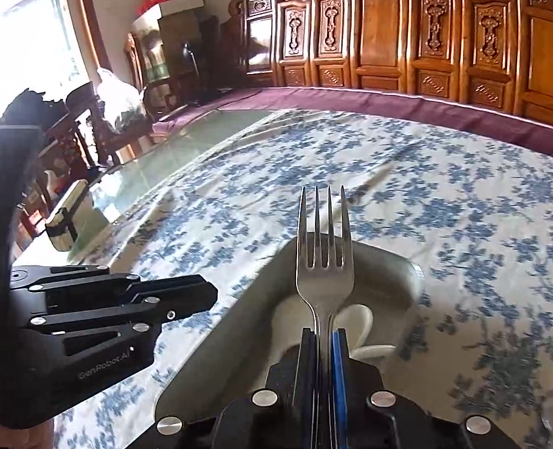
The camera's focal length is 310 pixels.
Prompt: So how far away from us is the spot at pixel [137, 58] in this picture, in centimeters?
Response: ~156.0 centimeters

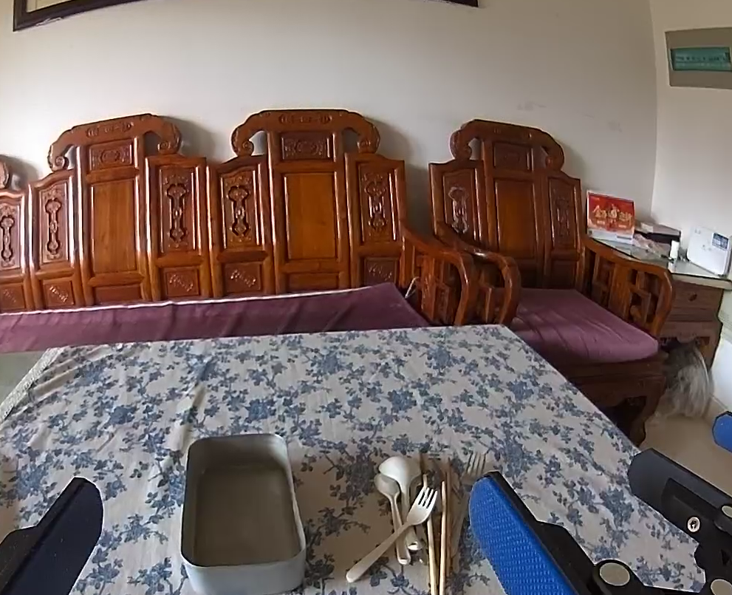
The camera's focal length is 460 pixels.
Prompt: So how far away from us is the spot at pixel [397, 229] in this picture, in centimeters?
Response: ~164.2 centimeters

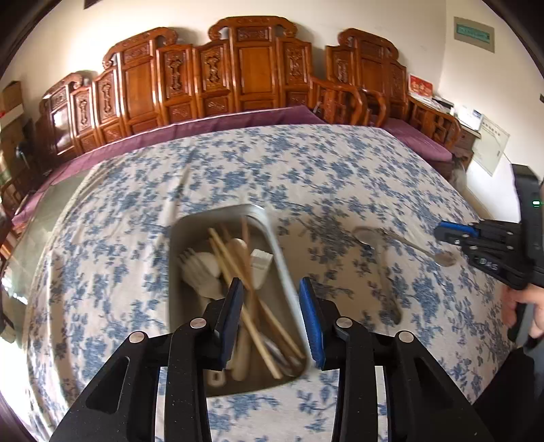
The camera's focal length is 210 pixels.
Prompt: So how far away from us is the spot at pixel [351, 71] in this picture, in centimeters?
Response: ~100.6 centimeters

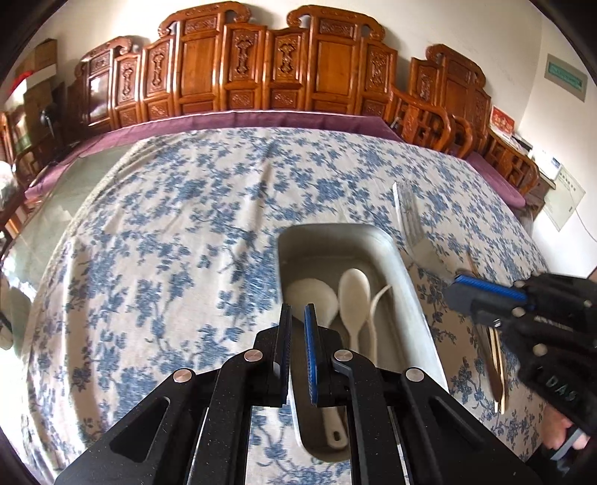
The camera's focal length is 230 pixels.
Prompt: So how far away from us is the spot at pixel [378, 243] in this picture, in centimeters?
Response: ~24.2 centimeters

